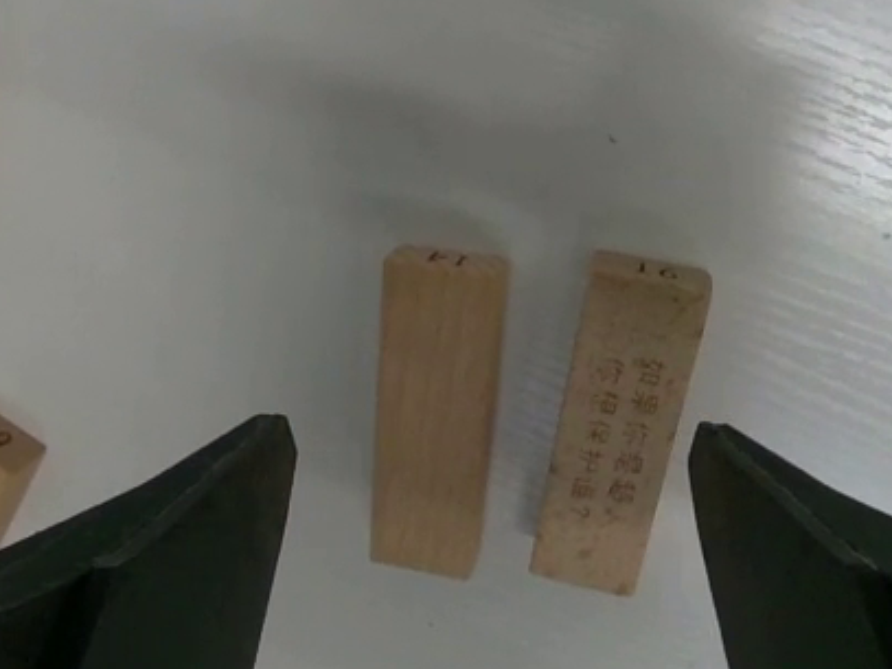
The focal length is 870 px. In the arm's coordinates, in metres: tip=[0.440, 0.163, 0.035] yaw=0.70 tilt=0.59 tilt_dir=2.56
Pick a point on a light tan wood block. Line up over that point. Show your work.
Light tan wood block: at (647, 305)
Going straight down, the gripper lands at: (526, 357)
Offset right in the image ≈ 0.026 m
Offset up in the image ≈ 0.017 m
Image right, in the arm's axes = (cos(yaw), sin(yaw)) = (cos(0.70), sin(0.70)) = (0.765, 0.644)
Image up, in the arm's axes = (-sin(yaw), cos(yaw)) = (-0.644, 0.765)
Move = offset right × image right + offset up × image up = 0.026 × (0.765, 0.644) + 0.017 × (-0.644, 0.765) = (0.009, 0.030) m
Goal = tip + move = (0.440, 0.163) + (0.009, 0.030) = (0.449, 0.193) m
Length of the move = √(0.009² + 0.030²) = 0.031 m
Lined up already (within 0.02 m)? 0.031 ≥ 0.02, so no
